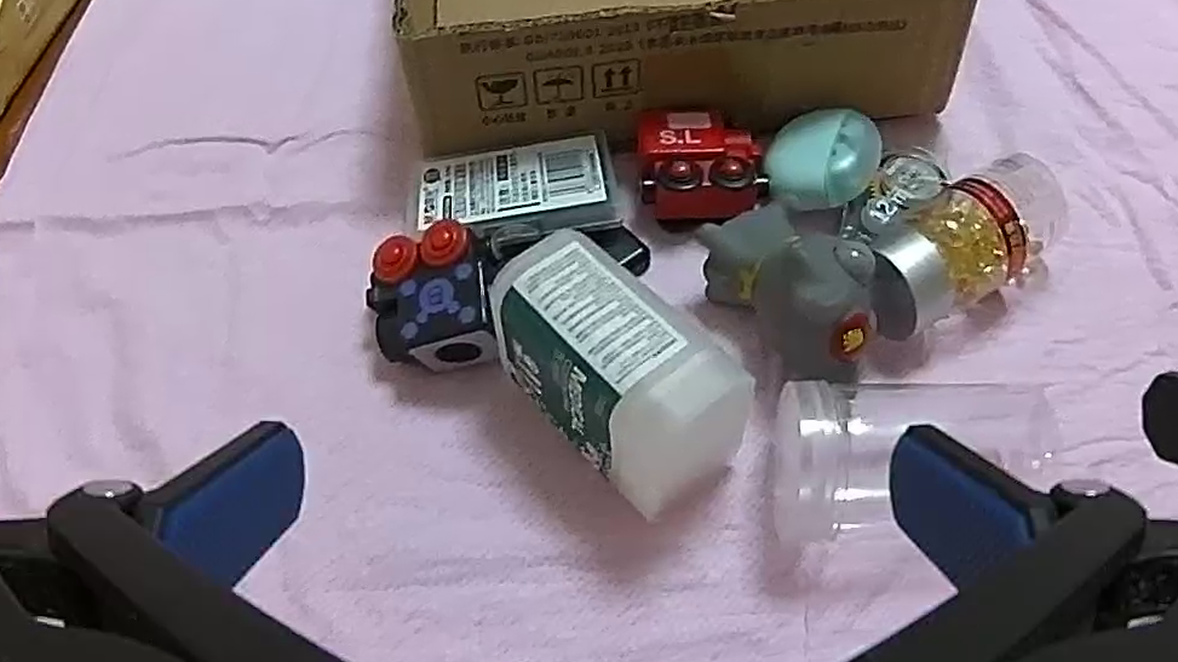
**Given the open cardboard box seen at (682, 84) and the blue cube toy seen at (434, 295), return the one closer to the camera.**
the blue cube toy

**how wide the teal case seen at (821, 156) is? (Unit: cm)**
approximately 5.1 cm

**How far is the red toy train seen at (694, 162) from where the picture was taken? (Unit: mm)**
approximately 363 mm

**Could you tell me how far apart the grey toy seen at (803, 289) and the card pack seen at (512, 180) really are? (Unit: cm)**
approximately 13.5 cm

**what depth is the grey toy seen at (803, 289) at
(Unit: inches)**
approximately 11.5 in

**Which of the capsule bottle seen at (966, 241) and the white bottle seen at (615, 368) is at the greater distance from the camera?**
the capsule bottle

